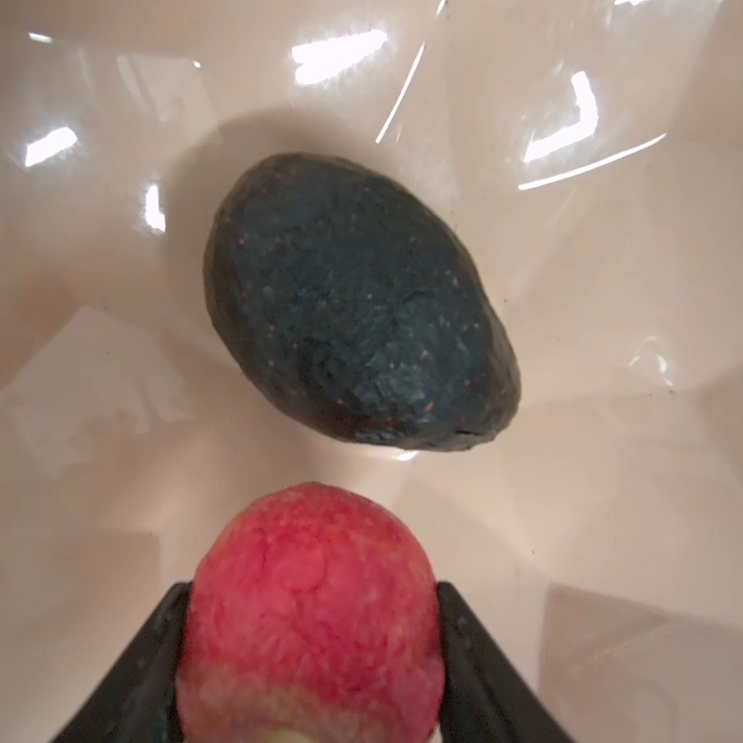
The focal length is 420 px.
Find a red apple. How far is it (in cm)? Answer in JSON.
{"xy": [311, 656], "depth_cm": 7.0}
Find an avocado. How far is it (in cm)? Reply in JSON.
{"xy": [351, 313], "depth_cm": 8.5}
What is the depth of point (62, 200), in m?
0.10
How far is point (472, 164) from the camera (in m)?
0.12
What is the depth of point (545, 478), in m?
0.14
